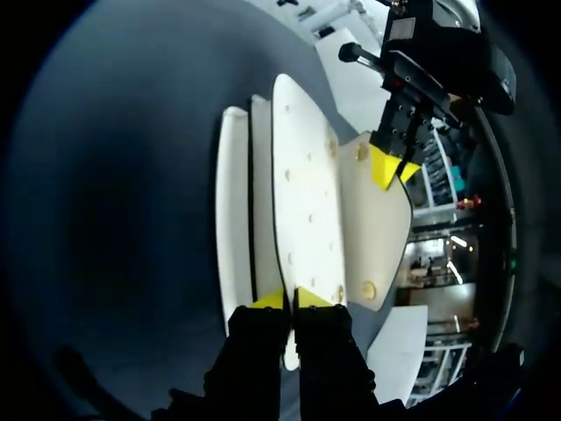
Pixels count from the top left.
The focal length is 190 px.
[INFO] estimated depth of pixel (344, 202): 20.5 centimeters.
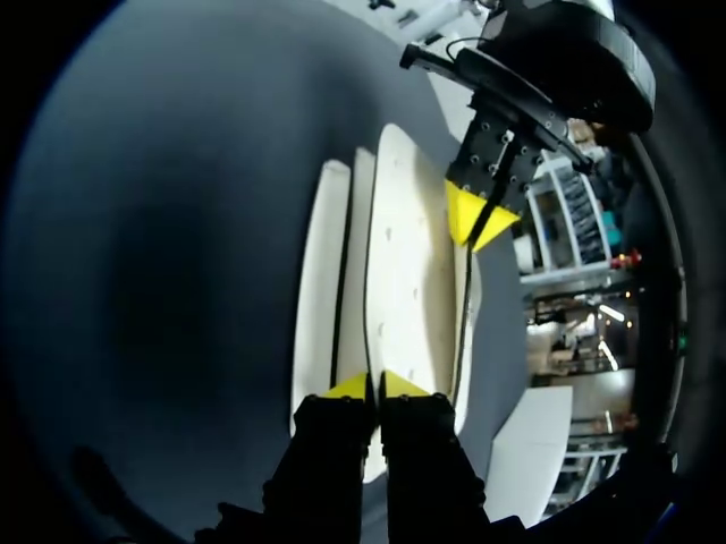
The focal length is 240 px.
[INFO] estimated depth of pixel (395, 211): 14.3 centimeters.
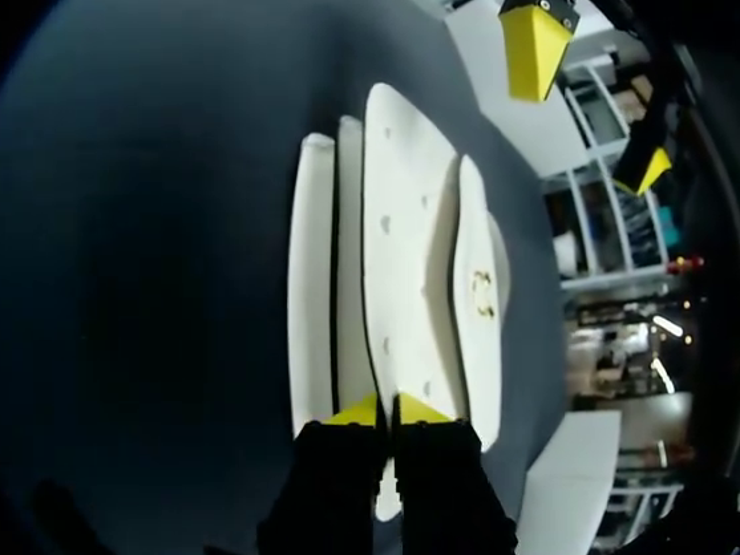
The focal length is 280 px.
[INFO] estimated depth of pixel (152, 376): 8.9 centimeters.
